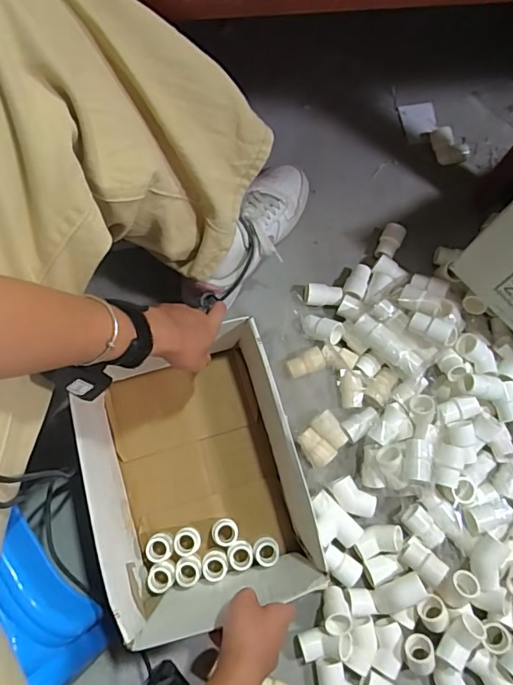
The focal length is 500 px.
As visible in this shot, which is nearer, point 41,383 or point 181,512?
point 41,383

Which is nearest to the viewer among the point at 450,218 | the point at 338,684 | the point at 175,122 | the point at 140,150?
the point at 140,150

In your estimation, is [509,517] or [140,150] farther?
[509,517]

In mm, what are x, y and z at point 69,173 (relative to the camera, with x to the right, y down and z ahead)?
(-129, -116, 342)

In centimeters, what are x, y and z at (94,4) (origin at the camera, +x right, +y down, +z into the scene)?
(-11.5, -24.1, 35.5)

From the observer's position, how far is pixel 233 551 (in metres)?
0.595

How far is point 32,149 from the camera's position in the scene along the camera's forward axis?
1.054ft

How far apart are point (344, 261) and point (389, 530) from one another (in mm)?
375

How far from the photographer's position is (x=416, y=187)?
2.519 ft

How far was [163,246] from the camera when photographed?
52.1cm

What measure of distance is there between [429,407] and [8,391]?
49.2 cm

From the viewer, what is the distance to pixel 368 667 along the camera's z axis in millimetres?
578

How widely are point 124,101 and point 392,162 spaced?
514 millimetres

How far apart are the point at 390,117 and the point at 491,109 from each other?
0.174 meters

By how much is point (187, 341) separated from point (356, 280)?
1.032ft

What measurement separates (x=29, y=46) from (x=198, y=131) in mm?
200

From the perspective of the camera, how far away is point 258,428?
66.4 centimetres

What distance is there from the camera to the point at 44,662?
0.458 meters

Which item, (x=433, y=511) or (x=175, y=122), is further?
(x=433, y=511)

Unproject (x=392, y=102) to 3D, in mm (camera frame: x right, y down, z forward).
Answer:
(220, -387, 802)

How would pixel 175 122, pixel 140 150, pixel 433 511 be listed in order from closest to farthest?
pixel 140 150 → pixel 175 122 → pixel 433 511

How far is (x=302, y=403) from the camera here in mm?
663

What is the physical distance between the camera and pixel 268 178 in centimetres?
70.7
